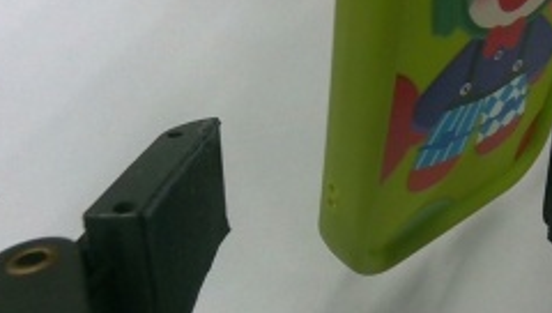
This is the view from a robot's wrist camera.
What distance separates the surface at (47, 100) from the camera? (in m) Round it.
It's 0.22 metres away.
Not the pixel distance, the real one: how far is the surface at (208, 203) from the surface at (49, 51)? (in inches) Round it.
approx 7 inches
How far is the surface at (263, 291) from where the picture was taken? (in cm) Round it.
Roughly 17 centimetres.
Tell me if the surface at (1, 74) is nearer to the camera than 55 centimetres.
Yes
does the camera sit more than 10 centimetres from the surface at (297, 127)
Yes
